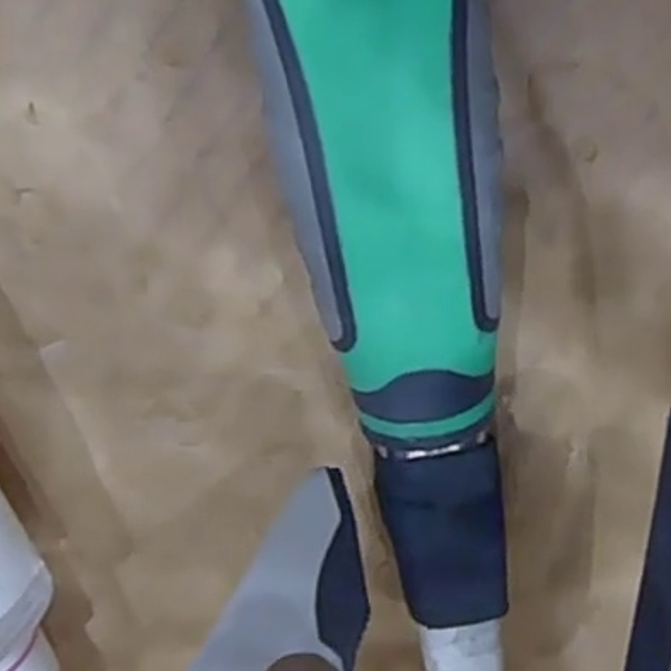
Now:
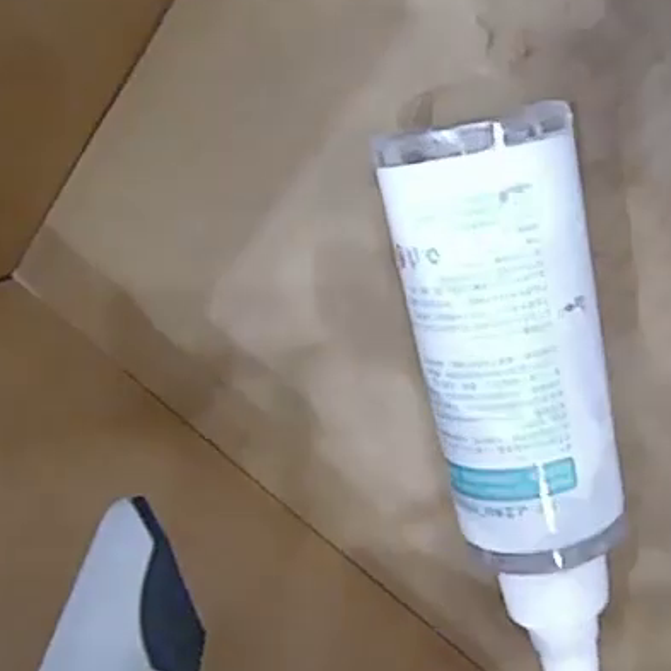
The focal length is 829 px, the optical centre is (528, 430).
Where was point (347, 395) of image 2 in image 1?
out of view
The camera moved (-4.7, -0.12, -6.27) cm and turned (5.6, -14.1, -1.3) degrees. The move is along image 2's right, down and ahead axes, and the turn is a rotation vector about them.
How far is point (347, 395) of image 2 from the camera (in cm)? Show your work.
Match in image 1: out of view, so can't triangulate
Depth by eye ≈ 21.4 cm
